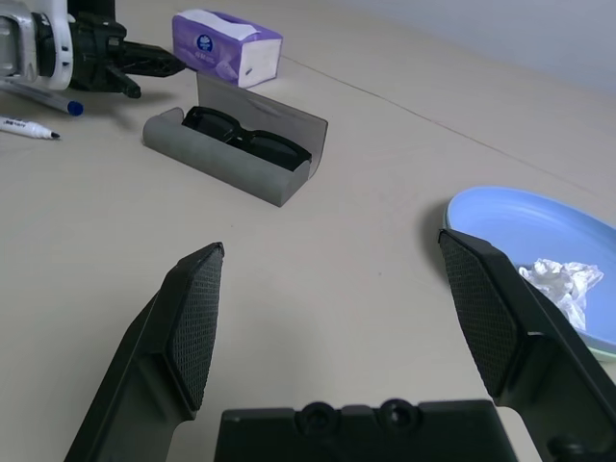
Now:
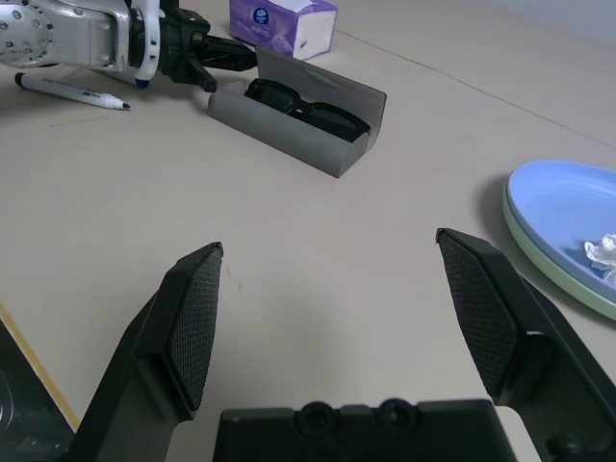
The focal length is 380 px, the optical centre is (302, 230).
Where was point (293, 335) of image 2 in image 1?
[224, 381]
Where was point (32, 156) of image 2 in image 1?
out of view
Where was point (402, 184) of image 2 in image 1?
[345, 212]
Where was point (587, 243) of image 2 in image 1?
[521, 268]
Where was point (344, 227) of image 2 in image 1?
[283, 259]
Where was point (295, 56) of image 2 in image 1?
[239, 83]
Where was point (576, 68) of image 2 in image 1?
[509, 97]
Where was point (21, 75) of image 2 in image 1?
out of view
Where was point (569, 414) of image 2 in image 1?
on the gripper
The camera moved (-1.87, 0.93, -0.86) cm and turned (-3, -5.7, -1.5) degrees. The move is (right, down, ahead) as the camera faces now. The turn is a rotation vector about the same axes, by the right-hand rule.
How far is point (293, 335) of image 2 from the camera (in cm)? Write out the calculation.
In image 1: (224, 381)
Lens distortion: small
Without the rotation = (224, 381) rotated by (3, 5.7, 1.5) degrees = (260, 355)
Parallax in x = 260 - 293 = -33 px
Pixels from centre = 260 - 302 = -42 px
Depth = (focal length * move right - pixels from centre * move ahead) / parallax = (380 * (-1.87) - (-42) * (-0.86)) / (-33) = (-710.6 - 36.12) / (-33) = -746.72 / (-33) = 22.6 cm
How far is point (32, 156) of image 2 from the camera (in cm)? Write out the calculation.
In image 1: out of view, so can't triangulate
Depth ~ 31.0 cm
